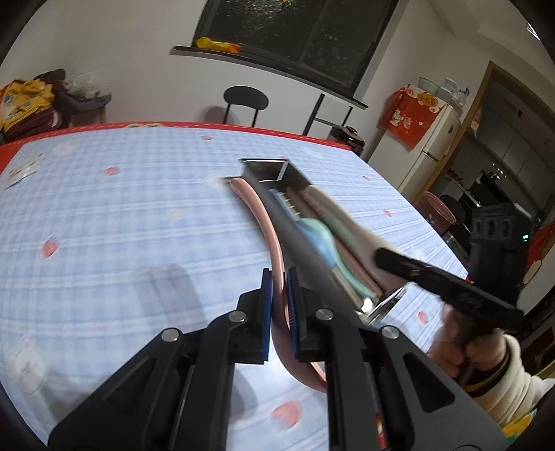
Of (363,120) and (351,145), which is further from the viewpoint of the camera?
(363,120)

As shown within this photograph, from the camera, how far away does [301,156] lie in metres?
0.517

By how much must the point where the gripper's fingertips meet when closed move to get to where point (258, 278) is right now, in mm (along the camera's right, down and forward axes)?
(-20, 25, 92)

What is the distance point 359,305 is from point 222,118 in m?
1.283

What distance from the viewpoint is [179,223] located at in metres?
0.236

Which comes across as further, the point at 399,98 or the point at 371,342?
the point at 399,98

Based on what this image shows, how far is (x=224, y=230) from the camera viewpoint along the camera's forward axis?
0.255 meters

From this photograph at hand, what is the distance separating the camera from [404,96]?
1.446 m

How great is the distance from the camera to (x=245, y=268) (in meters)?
0.226

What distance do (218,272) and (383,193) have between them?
51.6 cm

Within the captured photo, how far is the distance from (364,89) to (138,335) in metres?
2.031

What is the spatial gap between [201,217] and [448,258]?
0.594 metres

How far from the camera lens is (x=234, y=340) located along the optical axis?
0.070 m

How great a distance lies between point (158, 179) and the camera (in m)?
0.279

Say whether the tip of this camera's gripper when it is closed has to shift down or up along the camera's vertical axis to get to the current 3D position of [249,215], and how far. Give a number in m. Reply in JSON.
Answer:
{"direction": "up", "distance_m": 0.044}

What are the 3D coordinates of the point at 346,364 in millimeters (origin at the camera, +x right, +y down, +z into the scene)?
(21, 44, 53)

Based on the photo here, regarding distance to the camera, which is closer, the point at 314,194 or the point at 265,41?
the point at 314,194

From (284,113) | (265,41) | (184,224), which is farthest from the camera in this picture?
(284,113)

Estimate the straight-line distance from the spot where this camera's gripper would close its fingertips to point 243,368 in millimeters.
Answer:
94

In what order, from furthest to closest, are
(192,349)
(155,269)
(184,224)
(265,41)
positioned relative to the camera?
(265,41) → (184,224) → (155,269) → (192,349)

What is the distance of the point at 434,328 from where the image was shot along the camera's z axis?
24.3 cm

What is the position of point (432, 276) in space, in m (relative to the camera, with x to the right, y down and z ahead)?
(0.117, 0.041, 0.127)

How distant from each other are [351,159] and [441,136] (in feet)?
4.659

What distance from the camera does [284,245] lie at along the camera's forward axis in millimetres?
268

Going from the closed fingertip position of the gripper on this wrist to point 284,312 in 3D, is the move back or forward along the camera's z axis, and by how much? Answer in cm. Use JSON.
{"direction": "back", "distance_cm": 2.8}

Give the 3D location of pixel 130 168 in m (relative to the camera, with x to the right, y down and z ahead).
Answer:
(-0.233, -0.086, 0.273)

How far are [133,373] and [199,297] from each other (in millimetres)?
144
